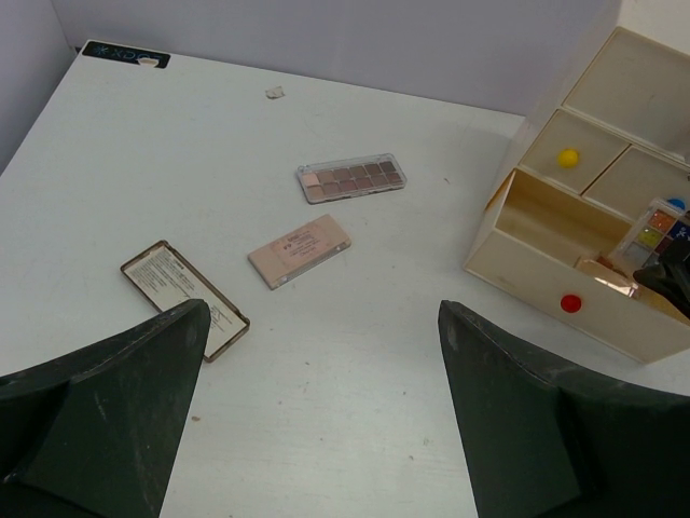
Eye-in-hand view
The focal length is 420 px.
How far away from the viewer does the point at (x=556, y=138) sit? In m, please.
Somewhere near 0.426 m.

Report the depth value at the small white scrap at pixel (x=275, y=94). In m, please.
0.588 m, roughly.

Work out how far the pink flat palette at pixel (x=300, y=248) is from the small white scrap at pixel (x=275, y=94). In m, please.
About 0.265 m, straight-line.

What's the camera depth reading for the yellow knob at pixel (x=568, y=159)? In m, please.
Depth: 0.428 m.

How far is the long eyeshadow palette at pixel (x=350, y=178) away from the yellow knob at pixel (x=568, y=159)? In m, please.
Roughly 0.239 m in a straight line.

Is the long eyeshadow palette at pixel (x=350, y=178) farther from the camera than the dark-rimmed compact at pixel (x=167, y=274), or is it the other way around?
The long eyeshadow palette is the farther one.

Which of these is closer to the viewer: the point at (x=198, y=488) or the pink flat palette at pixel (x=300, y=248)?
The point at (x=198, y=488) is in front.

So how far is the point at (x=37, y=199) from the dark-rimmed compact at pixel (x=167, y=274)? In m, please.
Roughly 0.172 m in a straight line.

